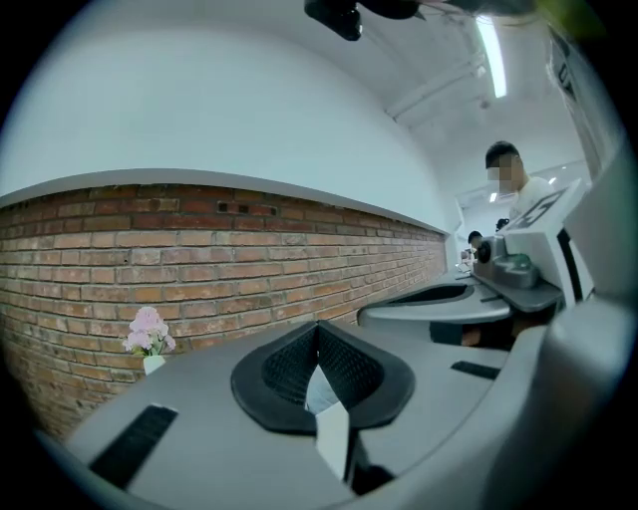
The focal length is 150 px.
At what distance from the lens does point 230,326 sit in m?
0.436

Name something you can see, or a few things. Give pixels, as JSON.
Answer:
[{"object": "strip light", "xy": [495, 65]}]

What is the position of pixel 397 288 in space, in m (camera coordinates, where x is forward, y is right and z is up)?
(1.019, 0.600, -0.275)

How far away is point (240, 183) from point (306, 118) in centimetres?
46.4

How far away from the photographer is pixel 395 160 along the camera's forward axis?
1.045 meters

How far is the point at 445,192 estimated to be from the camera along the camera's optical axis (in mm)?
2153

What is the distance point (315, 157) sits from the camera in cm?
55.4

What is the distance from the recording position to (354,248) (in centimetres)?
80.3

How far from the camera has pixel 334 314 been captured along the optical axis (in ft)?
2.216

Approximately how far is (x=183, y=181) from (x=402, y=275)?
1368 mm

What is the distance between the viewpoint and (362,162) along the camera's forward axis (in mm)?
745

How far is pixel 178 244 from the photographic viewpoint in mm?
378

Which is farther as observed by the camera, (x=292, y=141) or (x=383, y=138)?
(x=383, y=138)

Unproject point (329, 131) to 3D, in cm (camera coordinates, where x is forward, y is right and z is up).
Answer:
(63.1, 6.5, 59.8)

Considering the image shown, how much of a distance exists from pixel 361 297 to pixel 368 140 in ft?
3.288

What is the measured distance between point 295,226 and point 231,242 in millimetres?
261

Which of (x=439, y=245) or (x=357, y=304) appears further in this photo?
(x=439, y=245)
